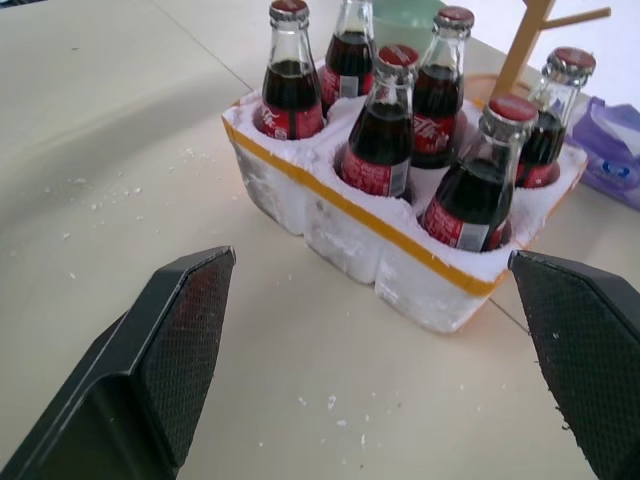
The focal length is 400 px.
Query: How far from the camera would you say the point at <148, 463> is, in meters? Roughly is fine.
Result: I'd say 0.06 meters.
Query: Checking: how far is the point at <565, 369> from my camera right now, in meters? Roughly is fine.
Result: 0.08 meters or so.
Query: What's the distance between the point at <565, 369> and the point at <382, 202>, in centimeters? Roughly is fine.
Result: approx 21 centimeters
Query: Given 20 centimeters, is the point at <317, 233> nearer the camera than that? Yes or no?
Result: No.
